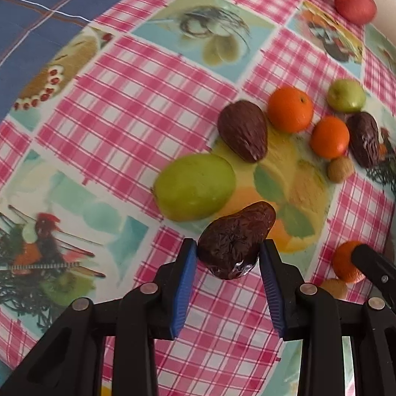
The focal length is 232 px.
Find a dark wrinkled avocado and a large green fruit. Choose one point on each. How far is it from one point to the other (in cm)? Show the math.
Dark wrinkled avocado: at (236, 239), depth ≈ 11.6 cm
Large green fruit: at (194, 191), depth ≈ 12.3 cm
Difference in the image plane ≈ 3.3 cm
Depth difference = 12.3 - 11.6 = 0.7 cm
Total distance = √(difference in the image plane² + depth difference²) = √(3.3² + 0.7²) = 3.4 cm
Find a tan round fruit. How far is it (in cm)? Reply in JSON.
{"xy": [340, 168], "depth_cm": 17.5}
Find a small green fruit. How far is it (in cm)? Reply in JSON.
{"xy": [346, 94], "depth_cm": 18.1}
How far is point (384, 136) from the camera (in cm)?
23.2
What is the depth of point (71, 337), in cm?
4.5
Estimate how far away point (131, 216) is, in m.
0.142
